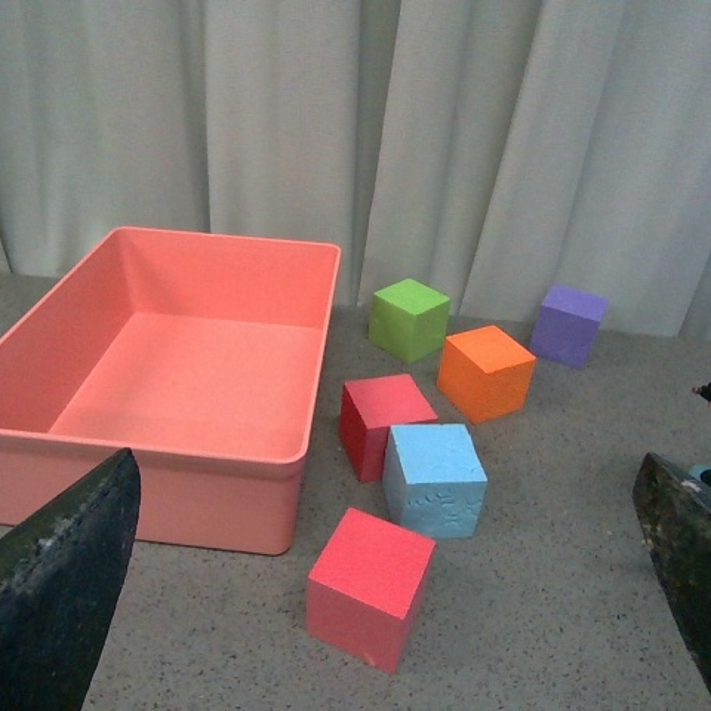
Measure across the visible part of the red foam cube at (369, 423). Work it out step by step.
True size ~ 8.2 cm
Edges: (345, 449), (412, 378)
Size in pixels = sqrt((412 - 345)**2 + (449 - 378)**2) = 98 px
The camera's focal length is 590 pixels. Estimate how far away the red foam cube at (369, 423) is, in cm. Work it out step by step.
Distance = focal length * true size / size in pixels = 590 * 8.2 / 98 = 49.4 cm
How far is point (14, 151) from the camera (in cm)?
68.2
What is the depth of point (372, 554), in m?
0.351
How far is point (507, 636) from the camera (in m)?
0.374
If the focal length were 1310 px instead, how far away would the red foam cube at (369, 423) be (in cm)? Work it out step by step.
Distance = focal length * true size / size in pixels = 1310 * 8.2 / 98 = 109.6 cm
